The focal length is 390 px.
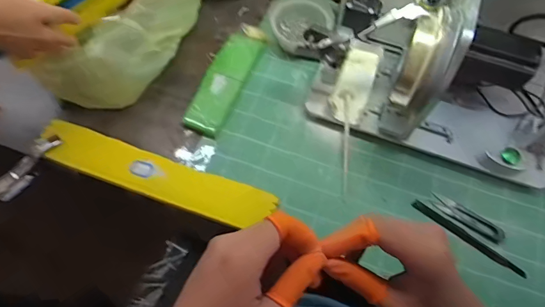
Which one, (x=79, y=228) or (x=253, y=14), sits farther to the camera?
(x=79, y=228)

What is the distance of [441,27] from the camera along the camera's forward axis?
0.404 m

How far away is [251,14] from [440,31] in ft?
1.213

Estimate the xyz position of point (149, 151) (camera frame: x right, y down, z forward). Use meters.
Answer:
(-0.176, -0.003, 0.556)

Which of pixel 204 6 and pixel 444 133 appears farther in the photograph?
pixel 204 6

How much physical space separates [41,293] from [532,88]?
49.65 inches

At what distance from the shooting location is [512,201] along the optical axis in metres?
0.526

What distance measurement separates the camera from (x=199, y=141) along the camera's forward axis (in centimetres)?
56.7

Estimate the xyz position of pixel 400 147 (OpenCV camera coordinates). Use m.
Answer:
(0.183, -0.009, 0.556)

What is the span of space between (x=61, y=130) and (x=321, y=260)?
435mm

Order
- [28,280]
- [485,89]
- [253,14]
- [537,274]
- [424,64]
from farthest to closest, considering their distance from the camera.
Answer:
1. [28,280]
2. [253,14]
3. [485,89]
4. [537,274]
5. [424,64]

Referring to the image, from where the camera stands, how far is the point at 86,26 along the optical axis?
1.759ft

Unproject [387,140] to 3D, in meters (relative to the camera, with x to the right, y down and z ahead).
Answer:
(0.163, -0.019, 0.552)

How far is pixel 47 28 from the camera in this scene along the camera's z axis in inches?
16.94

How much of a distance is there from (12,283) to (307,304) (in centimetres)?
93.2

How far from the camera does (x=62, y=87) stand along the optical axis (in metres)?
0.538

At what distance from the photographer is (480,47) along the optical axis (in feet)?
1.607

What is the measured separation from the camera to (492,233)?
0.507 metres

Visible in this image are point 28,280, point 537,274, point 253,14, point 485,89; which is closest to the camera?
point 537,274

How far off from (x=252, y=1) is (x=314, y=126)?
0.894 ft

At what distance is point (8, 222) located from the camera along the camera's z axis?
1.079 m

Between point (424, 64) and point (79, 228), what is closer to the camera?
point (424, 64)

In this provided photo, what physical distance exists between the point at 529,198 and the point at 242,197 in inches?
15.16
